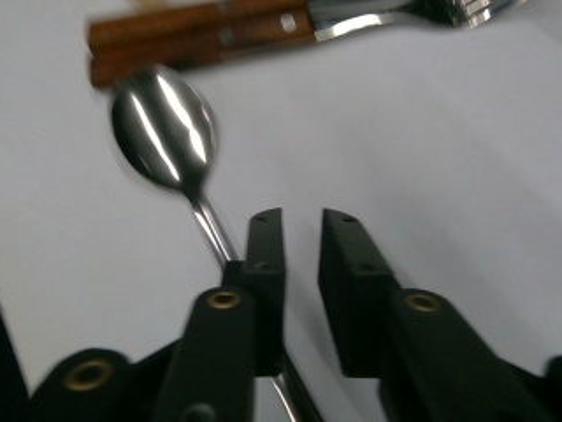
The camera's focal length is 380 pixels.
[request] How far away from the viewer does point (276, 64) sit?
[reply] Looks like 16.4 cm.
[request] Locate the spoon with one point.
[reply] (162, 127)
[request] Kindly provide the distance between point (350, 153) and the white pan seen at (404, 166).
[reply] There isn't a white pan in this view.
[request] How far would I have to move to get from point (93, 210) to point (383, 292) in a straight line?
[reply] roughly 11.5 cm
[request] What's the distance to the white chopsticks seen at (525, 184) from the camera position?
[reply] I can't spot any white chopsticks.
